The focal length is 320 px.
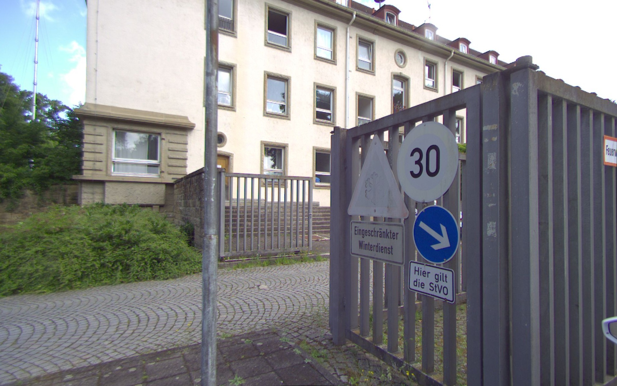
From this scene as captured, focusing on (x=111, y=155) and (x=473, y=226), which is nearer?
(x=473, y=226)

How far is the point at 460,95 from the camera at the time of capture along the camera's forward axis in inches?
83.8

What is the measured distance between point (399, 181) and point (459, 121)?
68 centimetres

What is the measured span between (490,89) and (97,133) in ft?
47.7

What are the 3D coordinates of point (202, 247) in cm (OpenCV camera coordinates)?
(-279, 130, 818)

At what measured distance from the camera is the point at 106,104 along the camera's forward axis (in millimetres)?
12898

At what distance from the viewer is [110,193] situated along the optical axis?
41.6 ft

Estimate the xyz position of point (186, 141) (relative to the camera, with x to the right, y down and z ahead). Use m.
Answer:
(-5.67, -2.36, 14.39)

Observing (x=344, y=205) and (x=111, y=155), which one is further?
(x=111, y=155)

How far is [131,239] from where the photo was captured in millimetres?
7225

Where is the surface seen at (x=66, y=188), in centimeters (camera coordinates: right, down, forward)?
(-1146, -28, 1480)

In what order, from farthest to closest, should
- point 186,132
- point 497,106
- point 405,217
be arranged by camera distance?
point 186,132, point 405,217, point 497,106

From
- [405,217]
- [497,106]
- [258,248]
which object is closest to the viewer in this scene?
[497,106]

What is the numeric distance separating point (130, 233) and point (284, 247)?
3.84 metres

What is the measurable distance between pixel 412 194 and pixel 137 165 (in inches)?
563

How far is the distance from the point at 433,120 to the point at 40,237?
7.77 metres

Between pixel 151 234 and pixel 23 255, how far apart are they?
2.23 metres

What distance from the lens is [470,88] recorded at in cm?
207

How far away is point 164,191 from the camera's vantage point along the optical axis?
1388 centimetres

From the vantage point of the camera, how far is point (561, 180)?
218 centimetres

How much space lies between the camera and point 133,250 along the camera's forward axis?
6.98 m

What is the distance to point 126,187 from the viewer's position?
42.5 feet

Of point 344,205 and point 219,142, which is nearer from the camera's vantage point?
point 344,205
